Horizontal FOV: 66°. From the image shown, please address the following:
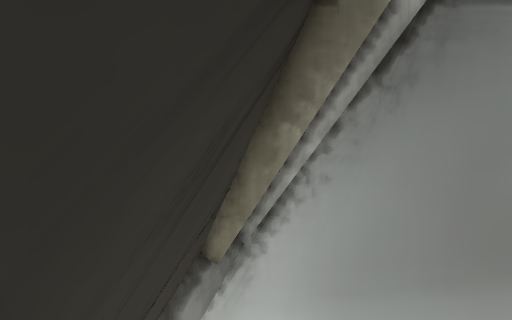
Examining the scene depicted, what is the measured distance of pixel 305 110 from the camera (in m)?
0.814

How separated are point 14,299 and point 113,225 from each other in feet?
0.309

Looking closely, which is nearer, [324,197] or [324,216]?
[324,216]

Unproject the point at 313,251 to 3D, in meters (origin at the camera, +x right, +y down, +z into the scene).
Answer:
(0.059, 0.095, 0.408)

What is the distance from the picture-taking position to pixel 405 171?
0.278 metres

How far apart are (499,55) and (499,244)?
0.148 m

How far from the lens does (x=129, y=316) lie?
694mm

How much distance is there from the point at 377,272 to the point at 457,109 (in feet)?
0.381

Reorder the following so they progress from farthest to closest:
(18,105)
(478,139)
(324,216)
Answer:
(324,216) → (478,139) → (18,105)

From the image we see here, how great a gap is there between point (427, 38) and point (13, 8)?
1.588ft

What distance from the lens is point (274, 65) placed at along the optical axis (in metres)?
0.613

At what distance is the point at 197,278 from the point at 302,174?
0.977 meters

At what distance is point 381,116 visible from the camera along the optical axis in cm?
47.8

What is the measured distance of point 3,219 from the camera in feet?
0.495

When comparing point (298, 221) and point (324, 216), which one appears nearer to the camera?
point (324, 216)

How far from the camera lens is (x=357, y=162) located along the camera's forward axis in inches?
17.96

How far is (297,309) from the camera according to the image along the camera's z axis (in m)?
0.339

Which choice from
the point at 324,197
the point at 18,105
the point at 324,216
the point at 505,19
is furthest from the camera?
the point at 324,197

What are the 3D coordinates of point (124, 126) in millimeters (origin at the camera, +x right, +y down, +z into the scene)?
(-69, -18, 208)

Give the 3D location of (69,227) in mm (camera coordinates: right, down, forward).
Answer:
(-102, 37, 216)

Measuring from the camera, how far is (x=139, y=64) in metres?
0.184

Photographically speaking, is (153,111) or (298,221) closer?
(153,111)

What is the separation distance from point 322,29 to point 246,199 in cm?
68.3
